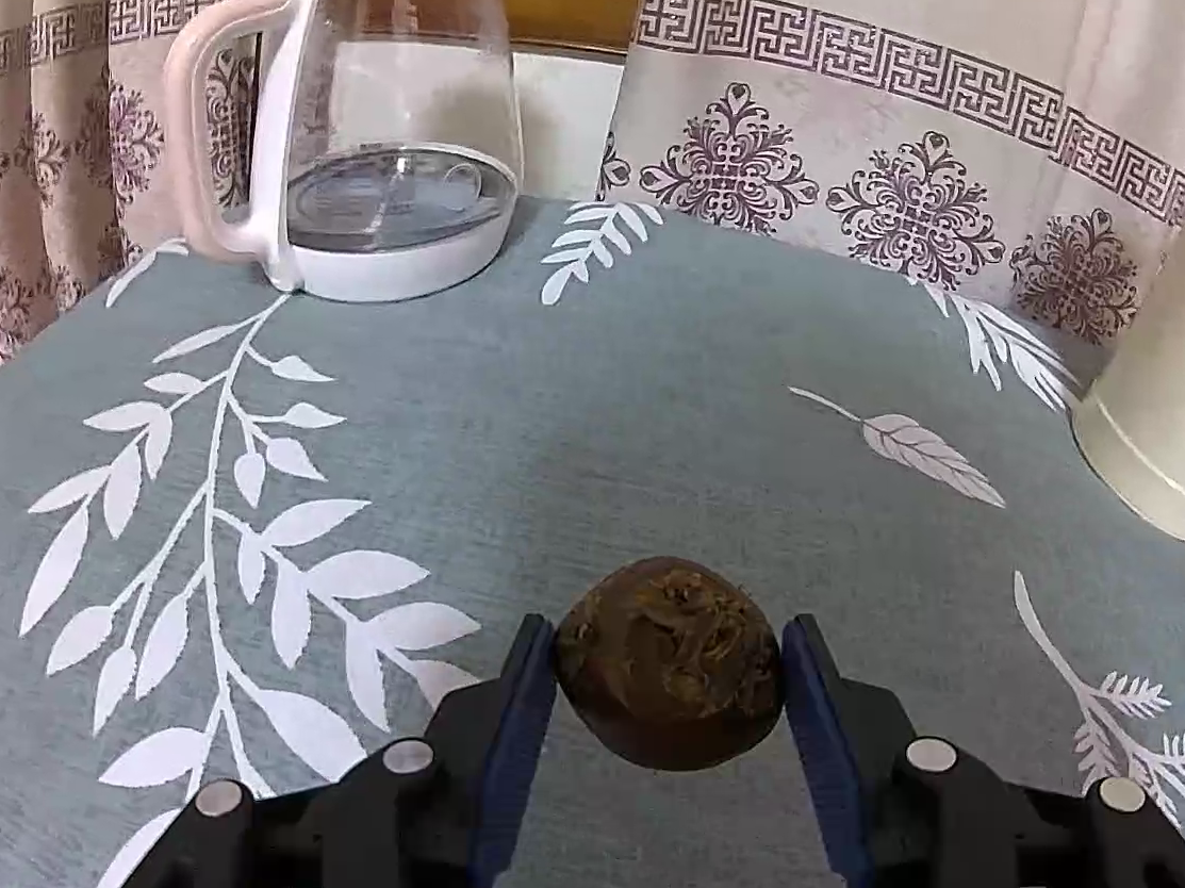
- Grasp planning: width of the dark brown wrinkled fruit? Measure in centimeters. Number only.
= 3.8
